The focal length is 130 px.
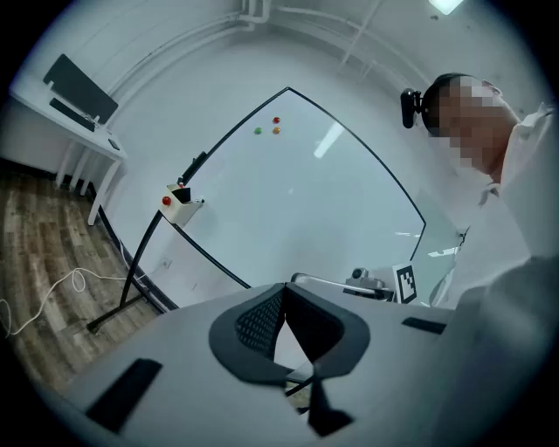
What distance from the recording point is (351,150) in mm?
548

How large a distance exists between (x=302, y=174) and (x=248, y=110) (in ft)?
1.363

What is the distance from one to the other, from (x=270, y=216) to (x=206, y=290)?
0.543m

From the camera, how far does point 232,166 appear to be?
502mm

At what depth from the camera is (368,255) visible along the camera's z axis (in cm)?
53.9

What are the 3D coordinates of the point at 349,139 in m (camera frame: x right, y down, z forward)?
(0.339, -0.404, 0.550)

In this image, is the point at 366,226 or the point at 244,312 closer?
the point at 244,312

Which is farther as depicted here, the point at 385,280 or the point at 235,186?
the point at 235,186

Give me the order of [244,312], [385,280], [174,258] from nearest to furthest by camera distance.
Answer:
1. [244,312]
2. [385,280]
3. [174,258]

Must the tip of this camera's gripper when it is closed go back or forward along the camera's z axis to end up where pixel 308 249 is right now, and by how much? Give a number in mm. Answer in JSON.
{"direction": "forward", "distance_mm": 408}

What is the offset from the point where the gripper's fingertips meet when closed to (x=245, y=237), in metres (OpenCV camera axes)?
(-0.145, 0.014, 0.389)

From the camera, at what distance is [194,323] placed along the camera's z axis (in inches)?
1.92

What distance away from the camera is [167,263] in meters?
0.590

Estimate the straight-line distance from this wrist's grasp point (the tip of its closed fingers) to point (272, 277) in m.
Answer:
0.434

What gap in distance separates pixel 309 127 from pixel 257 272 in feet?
2.256

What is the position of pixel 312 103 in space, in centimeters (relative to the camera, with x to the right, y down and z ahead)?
(16.1, -60.9, 54.2)

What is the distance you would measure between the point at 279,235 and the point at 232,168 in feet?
1.092

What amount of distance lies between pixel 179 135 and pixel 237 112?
30.4cm

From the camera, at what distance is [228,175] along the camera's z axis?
500 mm

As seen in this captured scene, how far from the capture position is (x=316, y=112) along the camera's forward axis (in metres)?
0.542

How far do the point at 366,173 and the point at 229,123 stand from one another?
0.685 meters

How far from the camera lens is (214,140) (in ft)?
1.629

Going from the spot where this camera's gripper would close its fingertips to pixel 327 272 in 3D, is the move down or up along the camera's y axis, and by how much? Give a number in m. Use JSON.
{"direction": "down", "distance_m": 0.169}

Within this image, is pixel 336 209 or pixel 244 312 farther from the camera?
pixel 336 209

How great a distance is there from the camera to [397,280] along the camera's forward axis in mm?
133

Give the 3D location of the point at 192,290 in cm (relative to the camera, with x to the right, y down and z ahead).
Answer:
(-49.2, 38.8, 60.3)

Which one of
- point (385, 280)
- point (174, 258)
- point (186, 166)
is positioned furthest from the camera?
point (174, 258)
